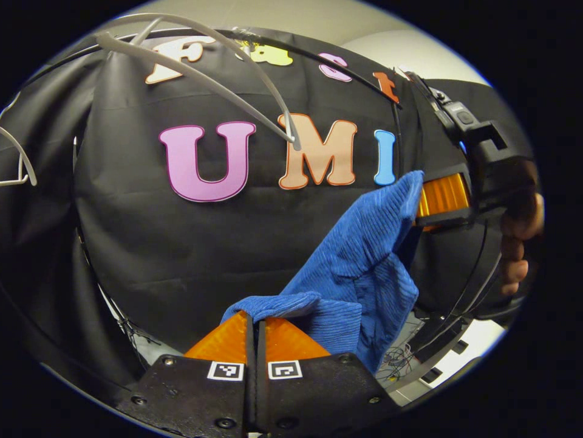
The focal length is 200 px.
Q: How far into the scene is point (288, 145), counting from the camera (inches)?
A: 23.5
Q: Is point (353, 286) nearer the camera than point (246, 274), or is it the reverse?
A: point (353, 286)
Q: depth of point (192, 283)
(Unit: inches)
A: 22.0
